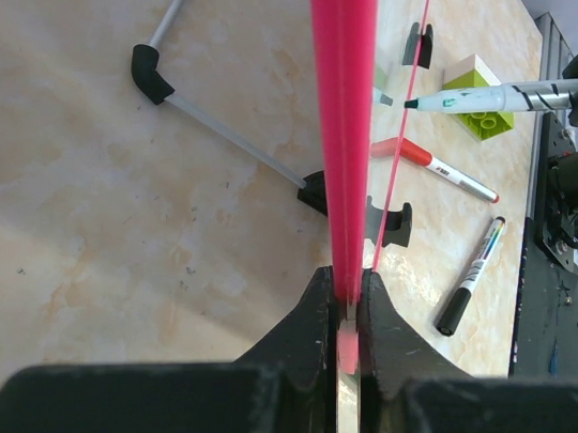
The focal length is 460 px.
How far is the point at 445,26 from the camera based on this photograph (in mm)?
420

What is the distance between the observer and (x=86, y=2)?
20.9cm

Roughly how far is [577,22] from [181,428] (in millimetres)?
811

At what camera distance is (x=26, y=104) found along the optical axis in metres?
0.184

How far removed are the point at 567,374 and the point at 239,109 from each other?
1.253ft

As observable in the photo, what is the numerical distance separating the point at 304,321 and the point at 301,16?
24.3 cm

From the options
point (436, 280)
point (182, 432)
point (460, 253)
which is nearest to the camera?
point (182, 432)

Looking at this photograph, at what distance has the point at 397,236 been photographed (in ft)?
0.921

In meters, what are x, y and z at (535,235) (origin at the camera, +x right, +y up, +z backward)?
(0.242, -0.019, -0.427)

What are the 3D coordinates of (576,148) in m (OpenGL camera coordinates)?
(0.384, 0.092, -0.575)

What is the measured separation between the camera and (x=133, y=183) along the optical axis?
0.661 ft

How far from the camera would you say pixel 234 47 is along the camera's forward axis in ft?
0.834

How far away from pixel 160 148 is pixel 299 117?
90 millimetres

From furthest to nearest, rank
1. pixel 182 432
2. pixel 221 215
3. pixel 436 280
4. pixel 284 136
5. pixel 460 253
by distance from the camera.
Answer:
pixel 460 253 → pixel 436 280 → pixel 284 136 → pixel 221 215 → pixel 182 432

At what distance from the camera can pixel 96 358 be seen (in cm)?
17.6

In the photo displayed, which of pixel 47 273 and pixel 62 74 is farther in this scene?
pixel 62 74

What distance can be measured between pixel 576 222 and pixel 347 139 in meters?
0.520

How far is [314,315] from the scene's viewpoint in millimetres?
105

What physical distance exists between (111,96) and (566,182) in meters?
0.448

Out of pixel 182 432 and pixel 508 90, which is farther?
pixel 508 90

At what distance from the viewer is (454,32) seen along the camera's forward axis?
42.8 cm

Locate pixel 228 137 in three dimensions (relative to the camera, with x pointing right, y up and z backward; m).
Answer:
(-0.029, 0.039, -0.237)

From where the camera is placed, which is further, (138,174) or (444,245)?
(444,245)
